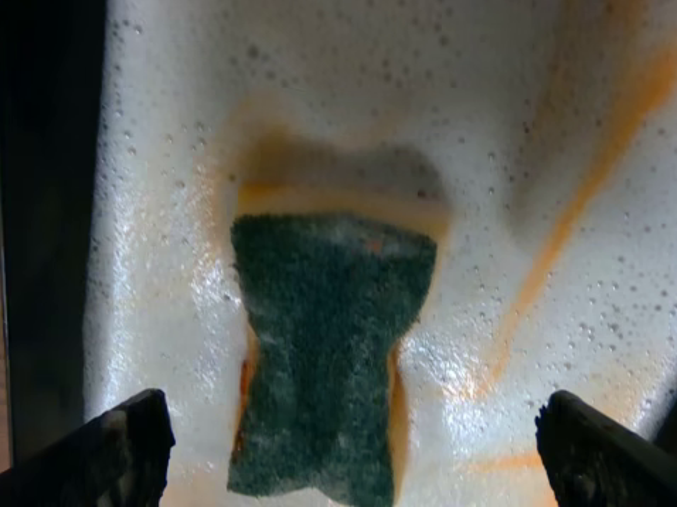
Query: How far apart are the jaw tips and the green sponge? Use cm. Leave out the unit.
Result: 3.5
